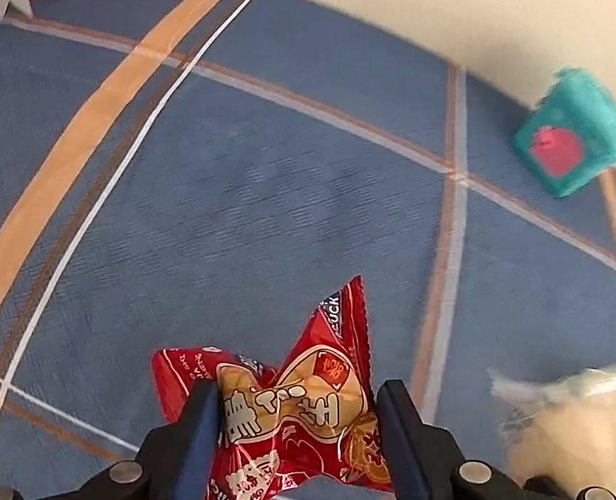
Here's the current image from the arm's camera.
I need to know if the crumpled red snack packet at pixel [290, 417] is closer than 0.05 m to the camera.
No.

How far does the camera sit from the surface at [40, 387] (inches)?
6.3 in from the camera.

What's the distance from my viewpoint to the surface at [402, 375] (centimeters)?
Estimated at 21.7 cm.

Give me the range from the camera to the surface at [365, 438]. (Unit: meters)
Estimated at 0.112 m.

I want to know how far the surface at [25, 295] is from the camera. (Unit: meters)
It's 0.175 m away.

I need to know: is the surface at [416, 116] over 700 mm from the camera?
No.

